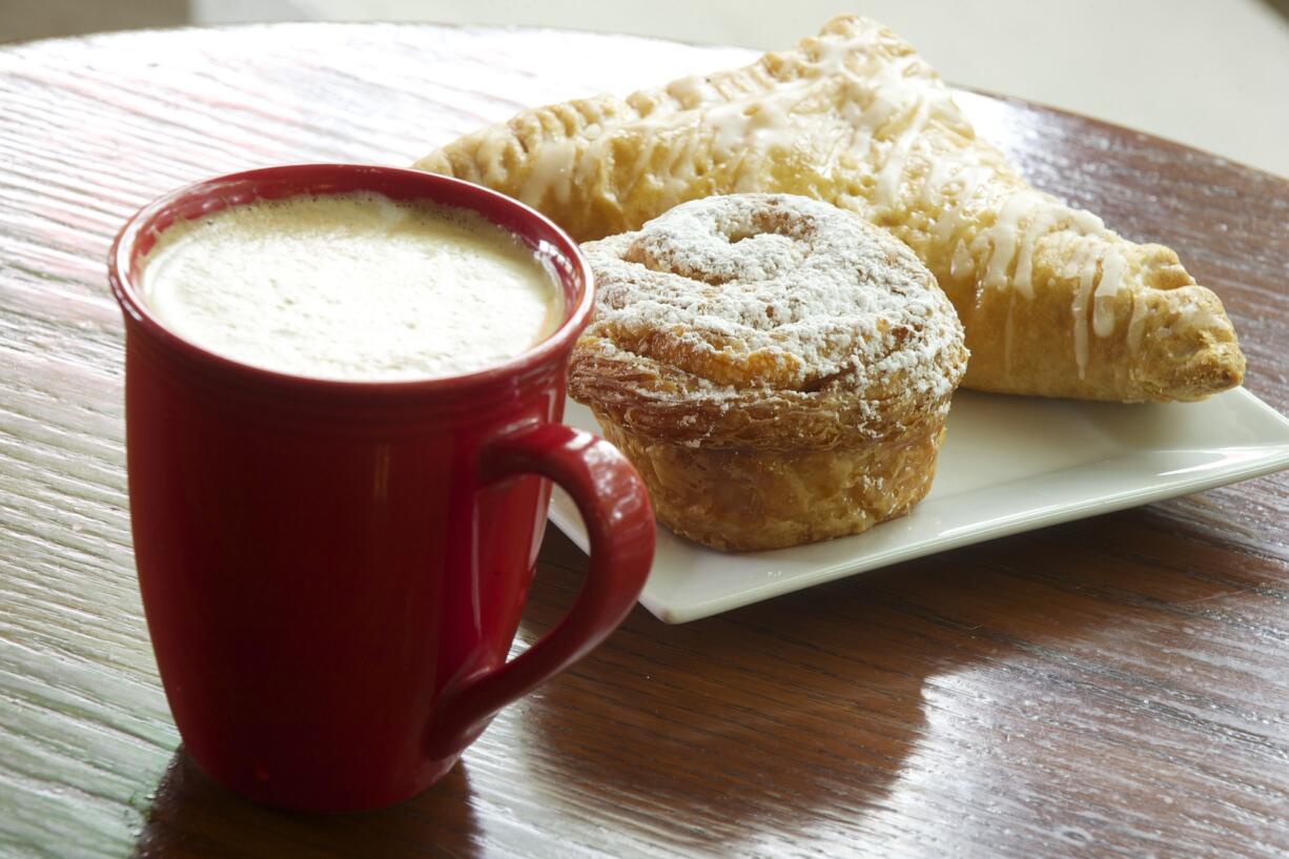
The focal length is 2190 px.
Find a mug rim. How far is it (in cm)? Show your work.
Pixel: (354, 182)
Endpoints: (115, 244), (594, 286)
Size in the image = √((594 − 115)² + (286 − 244)²) = 481 px
Physical size ≈ 8.8 cm
Distance from the camera = focal length × physical size / size in the image = 2190 × 8.8 / 481 = 40.1 cm
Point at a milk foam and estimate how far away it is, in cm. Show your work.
Pixel: (351, 286)
Endpoints: (142, 274), (559, 298)
Size in the image = √((559 − 142)² + (298 − 274)²) = 418 px
Physical size ≈ 7.5 cm
Distance from the camera = focal length × physical size / size in the image = 2190 × 7.5 / 418 = 39.3 cm
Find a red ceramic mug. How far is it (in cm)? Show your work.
Pixel: (355, 532)
Endpoints: (351, 165), (361, 805)
Size in the image = √((361 − 351)² + (805 − 165)²) = 640 px
Physical size ≈ 10.9 cm
Distance from the camera = focal length × physical size / size in the image = 2190 × 10.9 / 640 = 37.3 cm
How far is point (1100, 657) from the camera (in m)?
0.47
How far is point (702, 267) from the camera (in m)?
0.51
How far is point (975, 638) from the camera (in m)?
0.47
